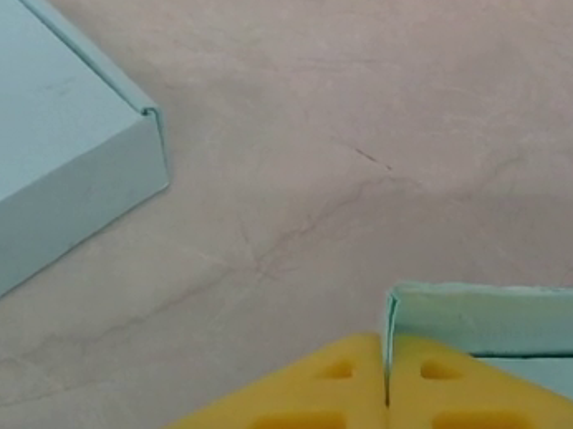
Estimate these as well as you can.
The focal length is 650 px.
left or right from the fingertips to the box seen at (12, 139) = left
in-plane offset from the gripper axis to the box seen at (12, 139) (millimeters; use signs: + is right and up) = [-119, -21]
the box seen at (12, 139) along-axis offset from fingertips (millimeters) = 116
